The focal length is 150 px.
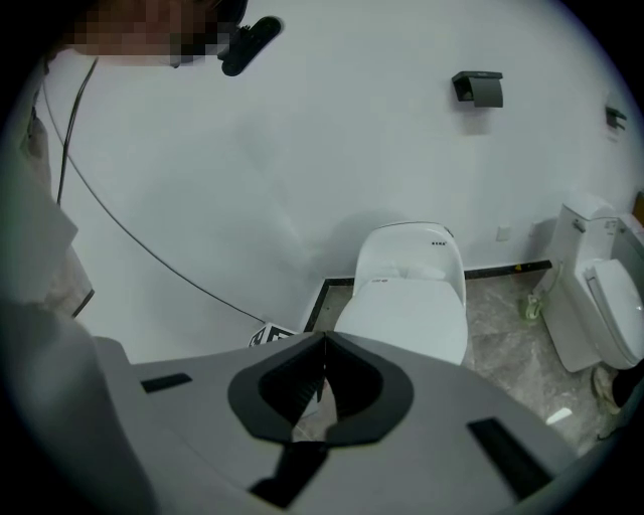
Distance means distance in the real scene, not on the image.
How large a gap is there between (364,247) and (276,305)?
0.58m

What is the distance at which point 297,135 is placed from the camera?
612 mm

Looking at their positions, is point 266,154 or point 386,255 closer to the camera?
point 386,255

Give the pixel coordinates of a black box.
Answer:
(478, 89)

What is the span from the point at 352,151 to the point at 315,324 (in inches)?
43.57

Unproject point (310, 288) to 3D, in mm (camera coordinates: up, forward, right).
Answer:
(-233, 1113, -108)

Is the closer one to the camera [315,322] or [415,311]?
[415,311]

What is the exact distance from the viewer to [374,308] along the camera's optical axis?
507 millimetres

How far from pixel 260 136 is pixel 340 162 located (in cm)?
46.5

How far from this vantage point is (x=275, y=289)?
0.83 m

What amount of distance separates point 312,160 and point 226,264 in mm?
637

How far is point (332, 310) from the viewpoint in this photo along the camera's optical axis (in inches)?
43.88

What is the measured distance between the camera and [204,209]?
1.754 feet

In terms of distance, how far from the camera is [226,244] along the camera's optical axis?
617 mm

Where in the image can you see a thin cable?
(151, 251)

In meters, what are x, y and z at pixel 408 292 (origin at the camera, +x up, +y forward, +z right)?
(-0.125, 0.491, 0.293)

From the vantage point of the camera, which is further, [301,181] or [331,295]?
[331,295]

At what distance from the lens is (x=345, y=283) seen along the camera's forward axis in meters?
1.21

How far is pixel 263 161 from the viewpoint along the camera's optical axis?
75.1 cm
